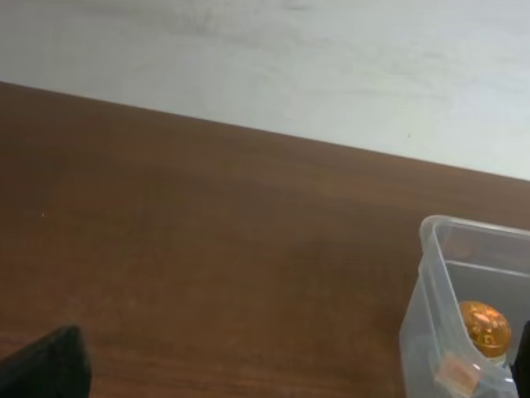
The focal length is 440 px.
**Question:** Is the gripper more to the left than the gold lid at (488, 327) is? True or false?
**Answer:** true

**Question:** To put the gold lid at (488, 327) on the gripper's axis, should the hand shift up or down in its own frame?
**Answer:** down

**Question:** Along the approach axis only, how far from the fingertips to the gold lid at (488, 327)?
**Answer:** approximately 14.8 centimetres

